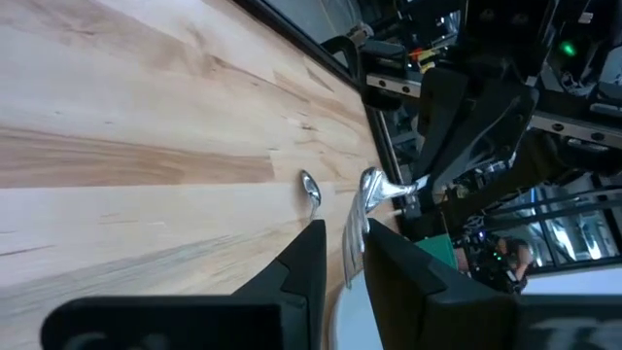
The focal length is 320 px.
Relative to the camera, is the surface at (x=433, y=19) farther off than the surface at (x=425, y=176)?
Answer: yes
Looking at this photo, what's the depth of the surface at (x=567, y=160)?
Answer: ~21.1 cm
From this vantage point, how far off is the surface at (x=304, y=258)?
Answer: ~7.5 cm
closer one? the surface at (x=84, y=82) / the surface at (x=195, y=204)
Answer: the surface at (x=84, y=82)
